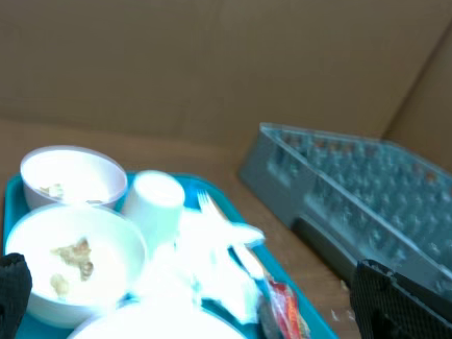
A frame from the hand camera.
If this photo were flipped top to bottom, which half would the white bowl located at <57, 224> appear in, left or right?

left

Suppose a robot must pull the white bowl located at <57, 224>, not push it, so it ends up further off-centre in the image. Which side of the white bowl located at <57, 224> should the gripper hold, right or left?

left

